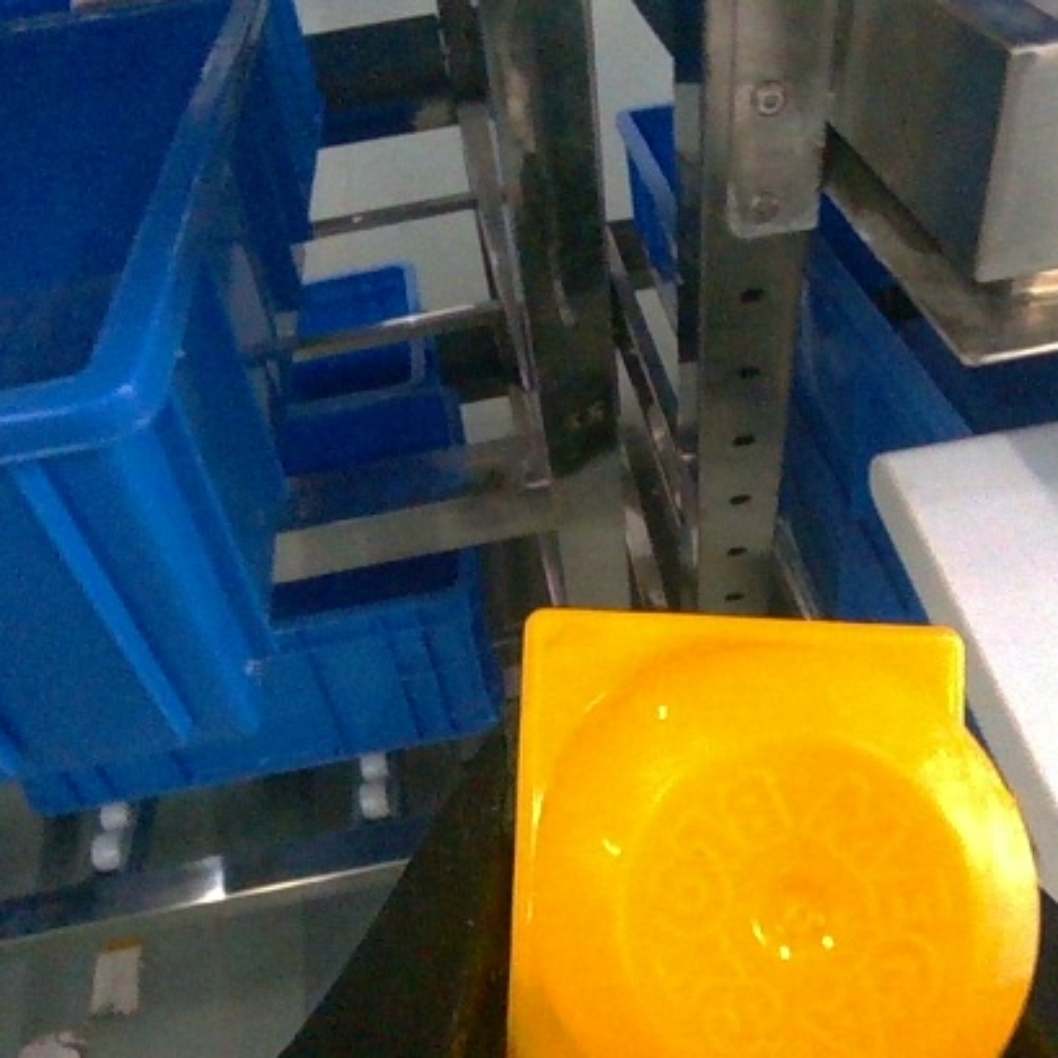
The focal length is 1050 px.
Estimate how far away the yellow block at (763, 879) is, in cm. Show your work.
True size ≈ 3.2 cm
Edges: (516, 879), (1036, 879)
Size in pixels = 1036 - 516 = 520 px
Depth = focal length · true size / size in pixels = 1050 · 3.2 / 520 = 6.5 cm
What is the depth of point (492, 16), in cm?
37.4
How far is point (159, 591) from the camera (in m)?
0.337
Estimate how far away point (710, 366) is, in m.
0.519
